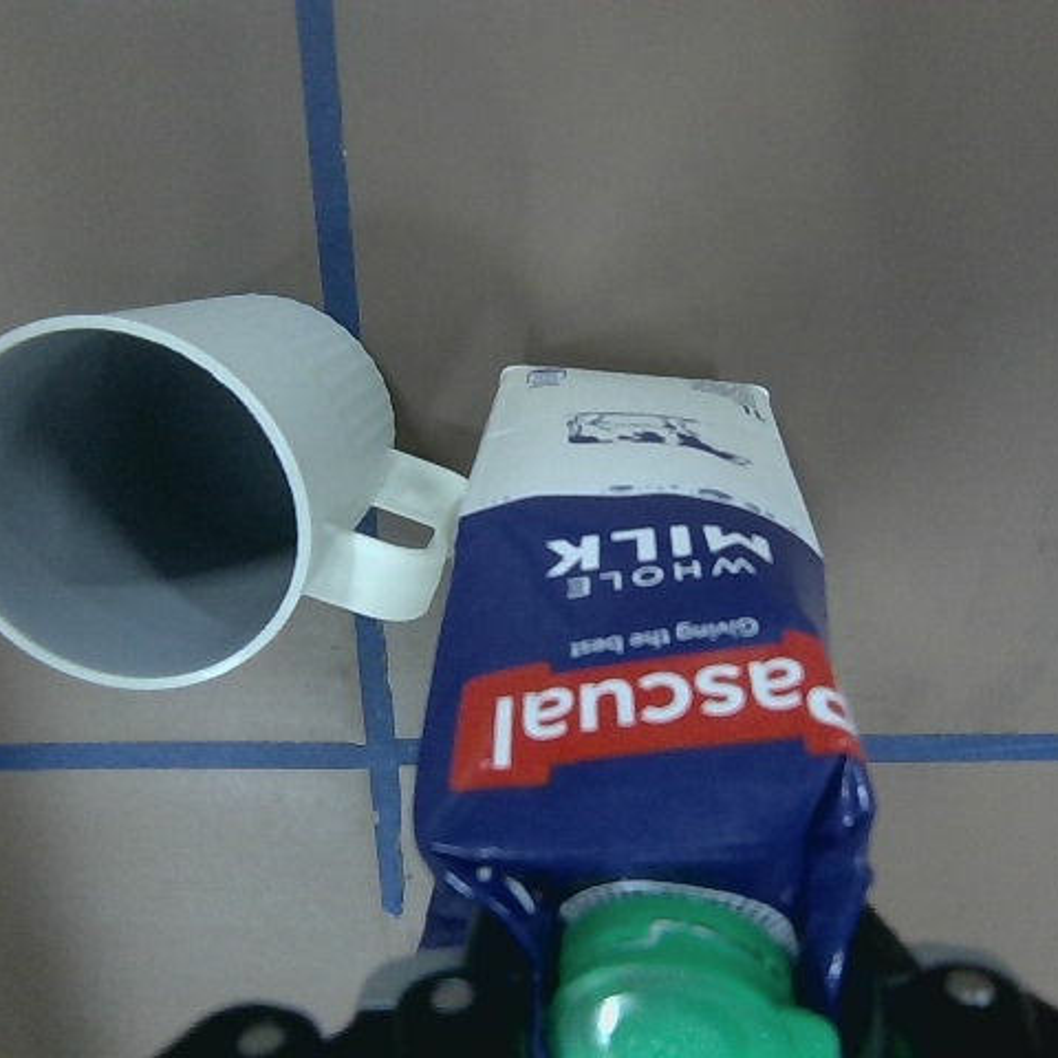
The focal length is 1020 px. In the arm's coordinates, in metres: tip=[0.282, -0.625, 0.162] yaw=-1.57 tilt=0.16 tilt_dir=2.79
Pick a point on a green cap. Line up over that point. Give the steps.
Green cap: pixel (673, 970)
Spot straight below the gripper: (649, 593)
Error right in the image ≈ 0.001 m
Error up in the image ≈ 0.015 m (as if seen from straight overhead; perspective puts the point's pixel below the landing spot)
Image right, in the arm's axes = (cos(yaw), sin(yaw)) = (cos(-1.57), sin(-1.57)) = (0.001, -1.000)
Image up, in the arm's axes = (-sin(yaw), cos(yaw)) = (1.000, 0.001)
Move = error right × image right + error up × image up = 0.001 × (0.001, -1.000) + 0.015 × (1.000, 0.001) = (0.015, -0.001) m
Target = tip + move = (0.282, -0.625) + (0.015, -0.001) = (0.297, -0.626) m
Length of the move = √(0.015² + (-0.001)²) = 0.015 m
Lined up before moving (within 0.02 m)? 0.015 < 0.02, so yes
